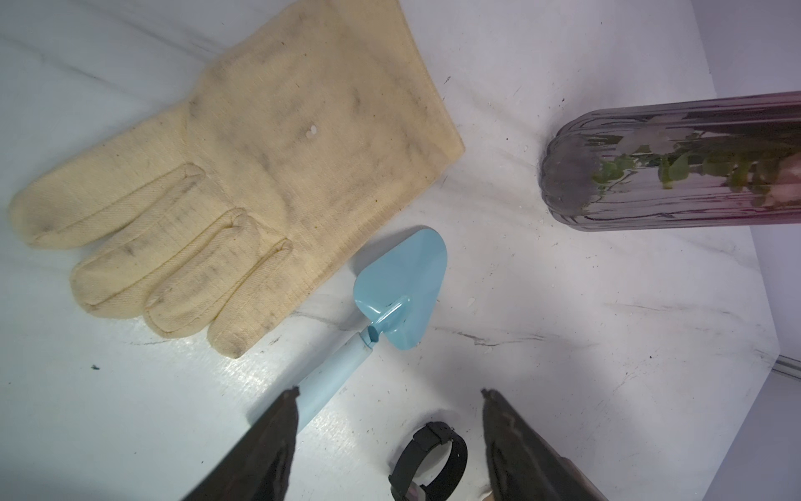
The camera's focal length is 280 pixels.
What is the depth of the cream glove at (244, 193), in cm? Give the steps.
Actual size ≈ 24.6 cm
Edge pixels: (81, 306), (425, 70)
Apparent size = √((425 − 81)² + (306 − 70)²) = 417 px
Depth = focal length × actual size / apparent size = 280 × 24.6 / 417 = 16.5 cm
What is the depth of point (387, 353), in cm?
23.6
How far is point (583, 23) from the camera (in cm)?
26.6
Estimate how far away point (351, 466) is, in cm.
23.8
